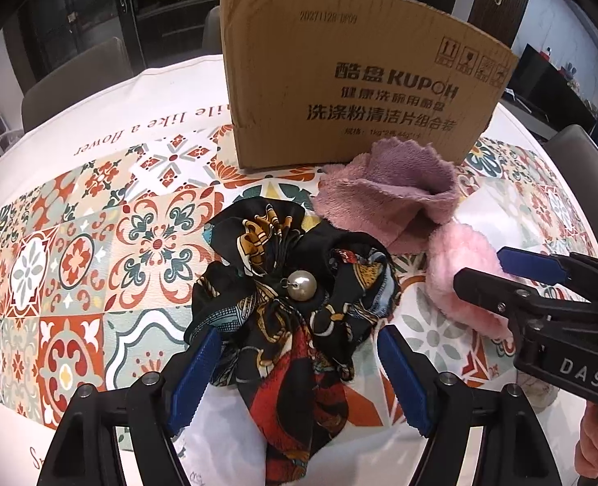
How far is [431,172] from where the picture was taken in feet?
0.374

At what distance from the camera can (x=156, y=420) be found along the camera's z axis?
4.9cm

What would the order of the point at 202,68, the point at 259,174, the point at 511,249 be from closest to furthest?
the point at 511,249 < the point at 259,174 < the point at 202,68

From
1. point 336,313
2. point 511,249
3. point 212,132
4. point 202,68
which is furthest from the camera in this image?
point 202,68

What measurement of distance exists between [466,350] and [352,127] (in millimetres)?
183

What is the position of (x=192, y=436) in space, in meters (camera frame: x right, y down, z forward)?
(-0.062, 0.110, 0.104)

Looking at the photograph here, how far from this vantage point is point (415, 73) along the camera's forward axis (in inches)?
5.19

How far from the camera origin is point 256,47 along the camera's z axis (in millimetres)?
109

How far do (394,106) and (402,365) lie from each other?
6.67 inches

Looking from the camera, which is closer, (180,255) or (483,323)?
(483,323)

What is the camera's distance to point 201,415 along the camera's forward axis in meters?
0.111

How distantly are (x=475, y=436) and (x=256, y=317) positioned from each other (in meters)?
0.177

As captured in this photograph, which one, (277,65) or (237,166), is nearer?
(277,65)

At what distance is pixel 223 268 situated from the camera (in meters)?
0.136

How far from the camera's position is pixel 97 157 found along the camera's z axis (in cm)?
22.0

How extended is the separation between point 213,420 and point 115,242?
0.152 metres

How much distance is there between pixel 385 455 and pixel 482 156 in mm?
346

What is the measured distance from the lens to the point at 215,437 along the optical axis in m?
0.105

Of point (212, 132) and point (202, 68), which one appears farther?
point (202, 68)

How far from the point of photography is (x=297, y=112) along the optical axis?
0.510 feet

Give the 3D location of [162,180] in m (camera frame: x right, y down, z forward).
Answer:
(-0.121, -0.058, 0.198)

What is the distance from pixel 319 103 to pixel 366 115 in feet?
0.124

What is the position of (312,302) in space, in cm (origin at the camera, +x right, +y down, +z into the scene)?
(0.7, 3.1, 12.7)
